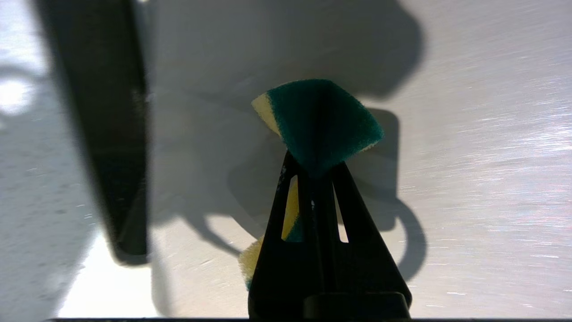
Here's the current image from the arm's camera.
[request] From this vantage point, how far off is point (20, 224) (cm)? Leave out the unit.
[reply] 19.2
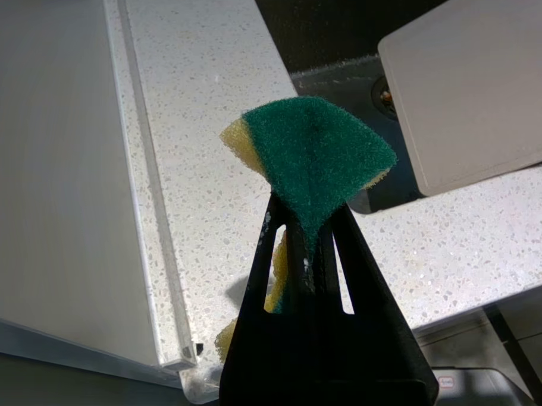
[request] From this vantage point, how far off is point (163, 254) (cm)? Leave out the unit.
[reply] 31.5
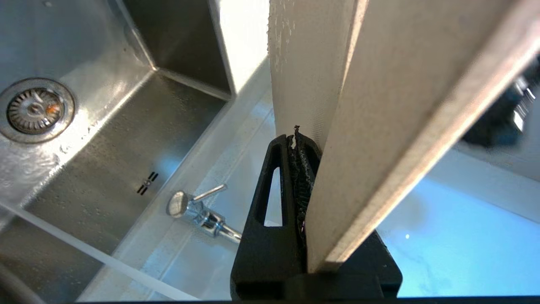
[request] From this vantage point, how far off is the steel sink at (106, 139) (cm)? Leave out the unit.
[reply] 55.8
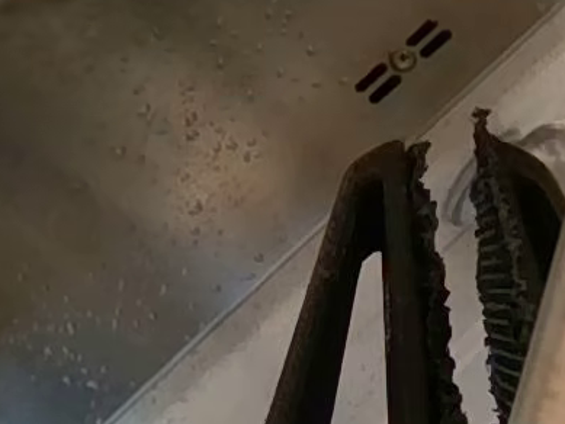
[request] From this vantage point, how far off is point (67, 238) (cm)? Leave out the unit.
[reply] 40.2
